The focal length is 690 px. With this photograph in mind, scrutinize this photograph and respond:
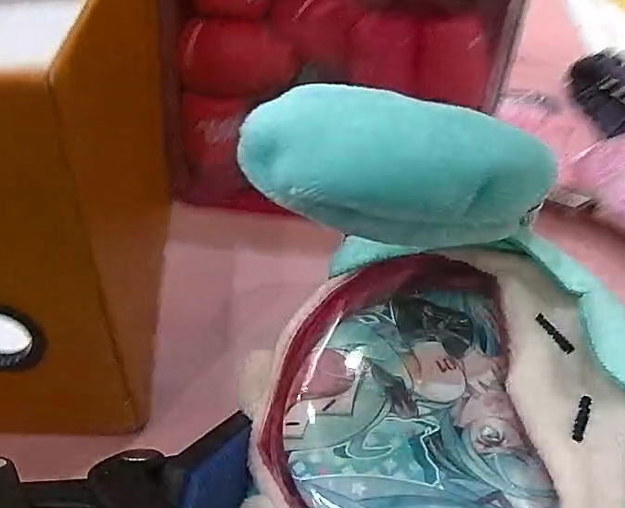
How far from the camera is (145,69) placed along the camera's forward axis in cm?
19.7

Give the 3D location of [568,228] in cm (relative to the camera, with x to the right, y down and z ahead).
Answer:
(10.3, -1.0, 26.7)

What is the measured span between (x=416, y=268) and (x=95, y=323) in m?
0.080

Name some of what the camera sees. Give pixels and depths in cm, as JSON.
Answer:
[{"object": "teal plush pouch", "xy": [452, 380], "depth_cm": 12.2}, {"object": "red box", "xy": [350, 9], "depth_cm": 20.9}]

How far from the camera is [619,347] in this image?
0.368 ft

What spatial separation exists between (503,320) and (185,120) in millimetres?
152

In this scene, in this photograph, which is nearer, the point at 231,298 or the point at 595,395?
the point at 595,395

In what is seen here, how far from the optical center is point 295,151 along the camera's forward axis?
0.101 m

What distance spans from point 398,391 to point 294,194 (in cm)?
4.3

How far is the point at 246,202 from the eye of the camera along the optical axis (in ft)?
0.860

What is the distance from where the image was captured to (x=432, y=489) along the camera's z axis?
4.40 inches

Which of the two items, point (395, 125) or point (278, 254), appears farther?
point (278, 254)

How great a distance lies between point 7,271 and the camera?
5.65 inches

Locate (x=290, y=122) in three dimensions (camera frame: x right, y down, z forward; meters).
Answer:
(-0.004, -0.019, 0.102)

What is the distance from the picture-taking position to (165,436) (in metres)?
0.200

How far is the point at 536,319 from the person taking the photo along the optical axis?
0.400ft

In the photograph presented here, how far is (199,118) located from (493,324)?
0.482ft

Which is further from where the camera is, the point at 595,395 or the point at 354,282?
the point at 354,282
